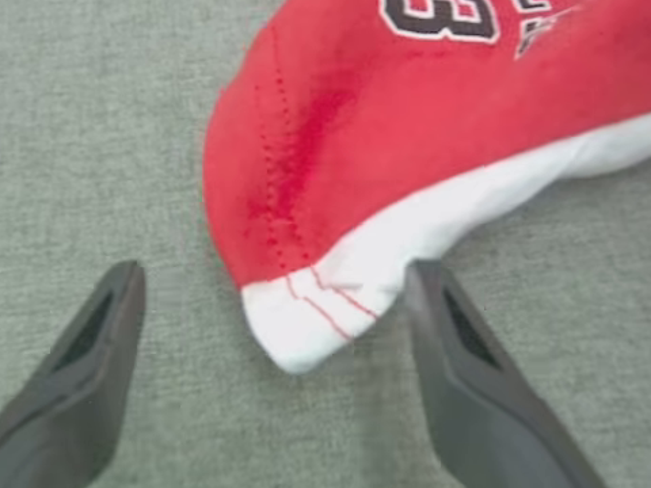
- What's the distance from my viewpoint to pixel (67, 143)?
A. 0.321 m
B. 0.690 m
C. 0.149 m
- C
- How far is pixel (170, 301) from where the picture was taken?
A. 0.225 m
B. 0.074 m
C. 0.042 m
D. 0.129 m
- D
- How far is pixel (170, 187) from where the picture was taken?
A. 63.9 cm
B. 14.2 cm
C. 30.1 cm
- B
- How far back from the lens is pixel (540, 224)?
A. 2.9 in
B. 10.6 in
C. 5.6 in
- C
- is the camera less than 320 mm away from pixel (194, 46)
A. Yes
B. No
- A
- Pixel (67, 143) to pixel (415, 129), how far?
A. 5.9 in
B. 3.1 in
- B
